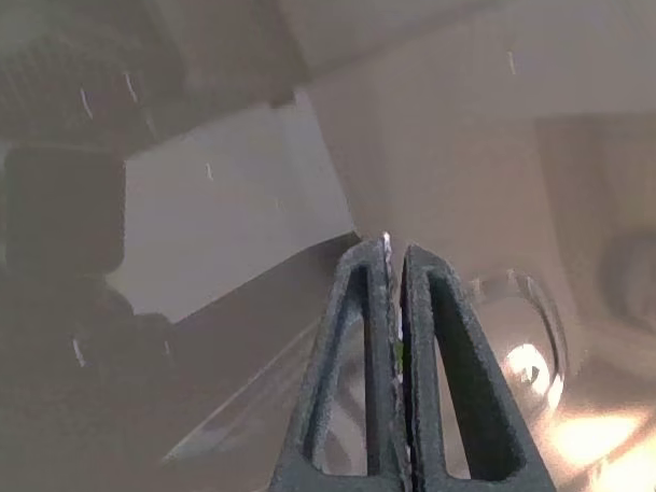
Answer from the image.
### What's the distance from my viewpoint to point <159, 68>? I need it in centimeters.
15.6

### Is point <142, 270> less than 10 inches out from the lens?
yes

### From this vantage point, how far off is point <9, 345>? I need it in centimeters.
15.2

